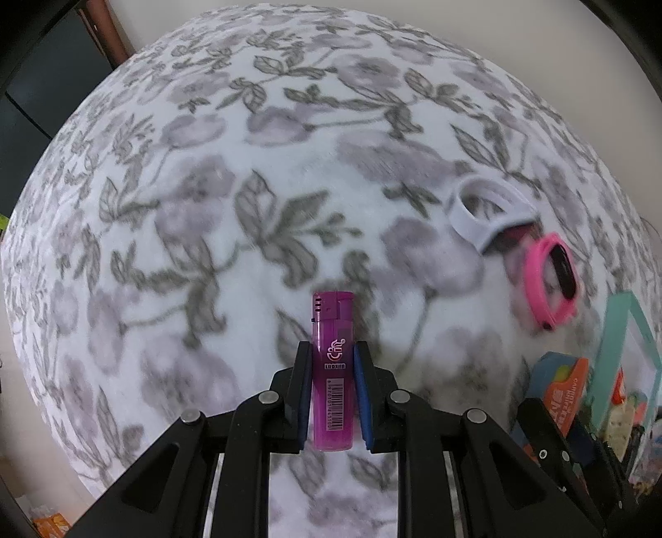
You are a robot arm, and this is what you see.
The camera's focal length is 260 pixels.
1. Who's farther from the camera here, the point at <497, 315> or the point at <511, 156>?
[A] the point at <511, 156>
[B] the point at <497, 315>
[A] the point at <511, 156>
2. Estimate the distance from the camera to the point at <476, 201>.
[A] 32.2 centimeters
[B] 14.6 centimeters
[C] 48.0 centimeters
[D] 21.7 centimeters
[B] 14.6 centimeters
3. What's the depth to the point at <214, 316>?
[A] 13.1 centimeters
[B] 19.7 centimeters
[A] 13.1 centimeters
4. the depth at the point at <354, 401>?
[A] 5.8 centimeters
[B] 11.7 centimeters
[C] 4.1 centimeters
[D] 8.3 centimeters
[B] 11.7 centimeters
